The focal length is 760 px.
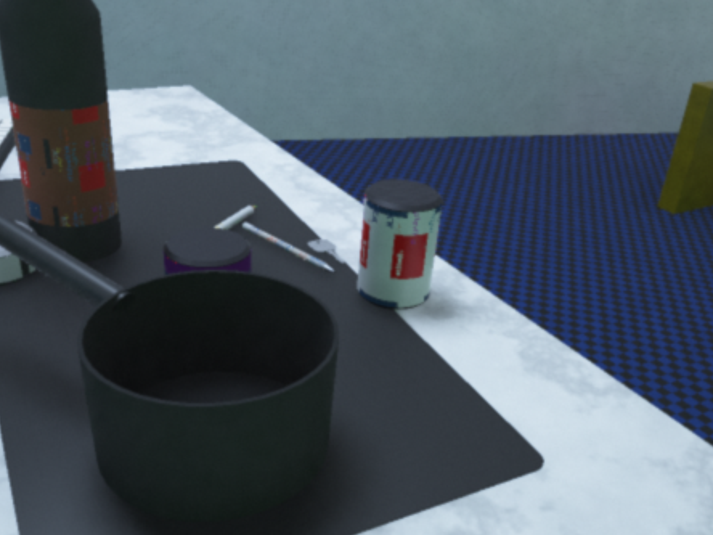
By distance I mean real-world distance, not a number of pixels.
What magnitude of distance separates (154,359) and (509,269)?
2145 mm

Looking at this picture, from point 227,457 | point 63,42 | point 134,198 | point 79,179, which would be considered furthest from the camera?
point 134,198

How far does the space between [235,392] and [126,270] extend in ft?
0.788

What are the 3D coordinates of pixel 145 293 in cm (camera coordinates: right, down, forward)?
(-15.5, 1.9, 56.8)

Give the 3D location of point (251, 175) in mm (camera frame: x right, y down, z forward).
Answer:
(-140, -122, 1036)

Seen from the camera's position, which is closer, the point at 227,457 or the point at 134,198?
the point at 227,457

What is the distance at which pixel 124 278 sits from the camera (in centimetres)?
76.2

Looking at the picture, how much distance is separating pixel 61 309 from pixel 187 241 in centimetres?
13.3

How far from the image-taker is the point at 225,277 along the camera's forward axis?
59.0cm

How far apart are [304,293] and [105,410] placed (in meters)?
0.167

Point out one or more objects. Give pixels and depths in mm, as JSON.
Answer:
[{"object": "bottle", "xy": [58, 98], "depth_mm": 709}, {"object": "pen", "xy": [288, 248], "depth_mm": 836}, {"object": "can", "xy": [206, 251], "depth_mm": 749}]

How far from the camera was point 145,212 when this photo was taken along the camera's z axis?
90.4 cm

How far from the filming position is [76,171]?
743 mm

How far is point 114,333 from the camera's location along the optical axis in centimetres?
55.3

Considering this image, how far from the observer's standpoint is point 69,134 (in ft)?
2.382

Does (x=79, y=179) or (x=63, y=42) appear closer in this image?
(x=63, y=42)

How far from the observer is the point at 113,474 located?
494 mm

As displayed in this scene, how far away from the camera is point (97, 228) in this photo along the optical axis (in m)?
0.780
